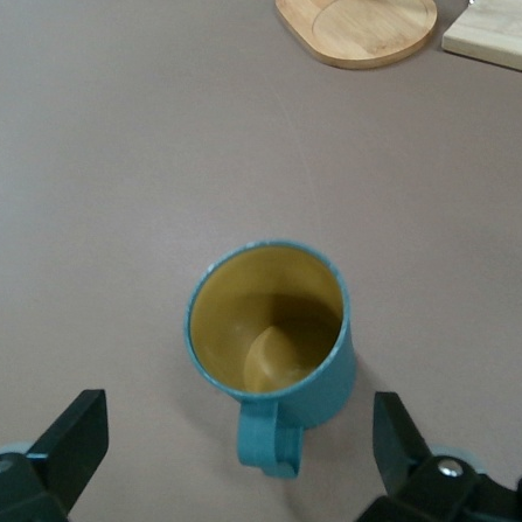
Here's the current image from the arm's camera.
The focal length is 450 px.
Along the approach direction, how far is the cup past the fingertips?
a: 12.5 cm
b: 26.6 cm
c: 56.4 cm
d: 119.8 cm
a
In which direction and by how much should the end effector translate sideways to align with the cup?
1.0 cm right
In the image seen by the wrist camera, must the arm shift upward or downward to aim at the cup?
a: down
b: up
b
